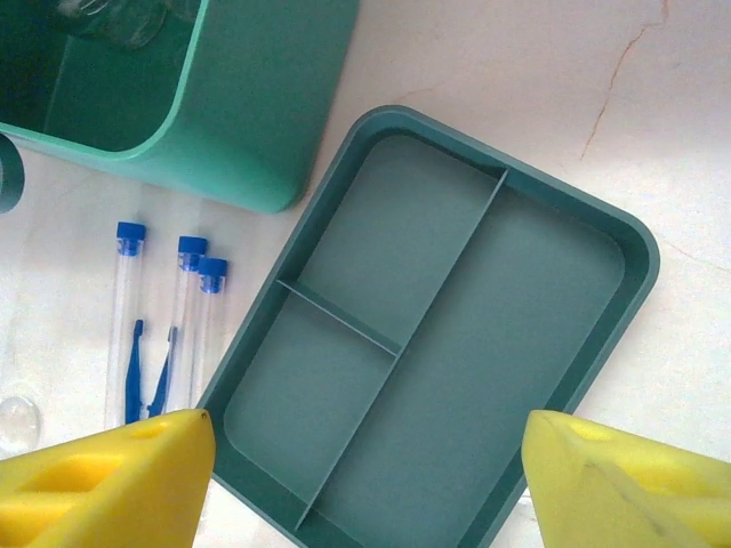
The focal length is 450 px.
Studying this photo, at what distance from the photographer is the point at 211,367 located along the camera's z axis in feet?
0.87

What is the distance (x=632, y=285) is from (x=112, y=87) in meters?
0.33

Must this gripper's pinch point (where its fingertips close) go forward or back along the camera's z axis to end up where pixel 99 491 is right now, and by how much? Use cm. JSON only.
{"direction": "back", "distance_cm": 3.3}

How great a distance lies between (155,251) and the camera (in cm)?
28.3

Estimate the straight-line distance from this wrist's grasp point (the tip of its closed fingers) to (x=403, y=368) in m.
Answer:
0.14

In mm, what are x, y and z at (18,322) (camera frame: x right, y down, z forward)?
(-238, 33, 307)

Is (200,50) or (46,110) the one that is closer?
(200,50)

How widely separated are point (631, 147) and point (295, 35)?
168 millimetres

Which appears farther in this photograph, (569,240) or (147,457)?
(569,240)

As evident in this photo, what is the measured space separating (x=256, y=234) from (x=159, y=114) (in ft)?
0.35

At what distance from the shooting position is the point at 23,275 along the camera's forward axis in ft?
1.01

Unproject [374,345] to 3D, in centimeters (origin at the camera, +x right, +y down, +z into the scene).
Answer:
(0.6, 3.8, 24.2)

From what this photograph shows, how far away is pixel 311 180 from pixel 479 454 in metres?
0.17

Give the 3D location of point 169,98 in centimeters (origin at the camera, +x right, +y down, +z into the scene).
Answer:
(-12.5, -11.3, 28.7)

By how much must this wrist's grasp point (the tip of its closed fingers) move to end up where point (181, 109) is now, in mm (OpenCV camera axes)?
(-58, -85, 45)

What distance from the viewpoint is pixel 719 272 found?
0.21 metres

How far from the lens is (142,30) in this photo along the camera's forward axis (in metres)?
0.28

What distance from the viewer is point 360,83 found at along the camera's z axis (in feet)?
0.84

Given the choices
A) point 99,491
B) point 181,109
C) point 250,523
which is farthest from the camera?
point 250,523

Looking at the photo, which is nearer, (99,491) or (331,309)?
(99,491)

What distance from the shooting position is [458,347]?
9.07 inches

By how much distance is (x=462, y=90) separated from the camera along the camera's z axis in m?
0.24

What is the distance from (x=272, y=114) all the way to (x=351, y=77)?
8.4 cm

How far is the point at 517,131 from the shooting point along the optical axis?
232 mm

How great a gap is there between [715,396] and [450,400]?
119mm

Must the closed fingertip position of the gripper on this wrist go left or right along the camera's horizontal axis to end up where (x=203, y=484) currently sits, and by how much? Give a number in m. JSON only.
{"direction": "left", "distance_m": 0.034}

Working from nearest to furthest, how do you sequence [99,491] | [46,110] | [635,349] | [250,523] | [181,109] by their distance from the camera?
1. [99,491]
2. [181,109]
3. [635,349]
4. [250,523]
5. [46,110]
